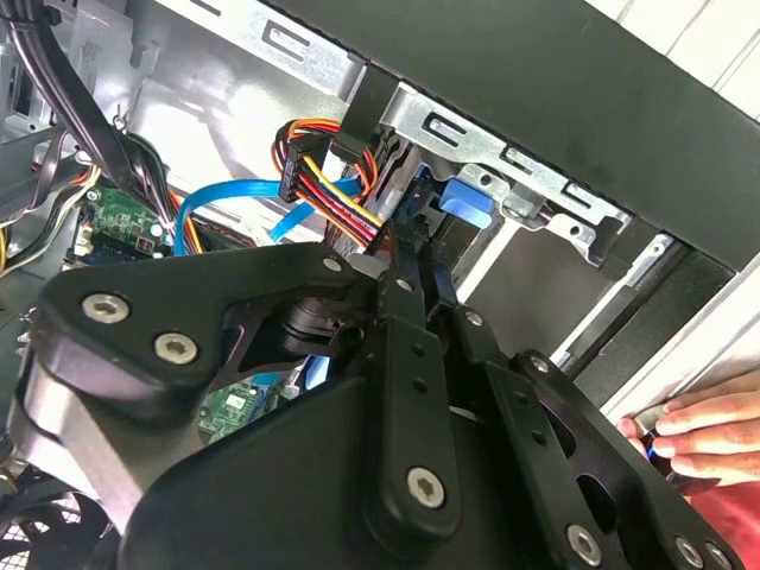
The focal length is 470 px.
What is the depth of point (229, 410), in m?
0.39
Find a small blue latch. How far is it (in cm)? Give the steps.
Position in the image: (466, 202)
Edges: (445, 192), (490, 215)
Span in pixels = sqrt((490 - 445)^2 + (215 - 192)^2) = 51 px
True span ≈ 1.6 cm
Distance from the camera = focal length * true span / span in pixels = 470 * 1.6 / 51 = 14.7 cm
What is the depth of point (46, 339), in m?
0.07
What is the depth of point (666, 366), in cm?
39.4
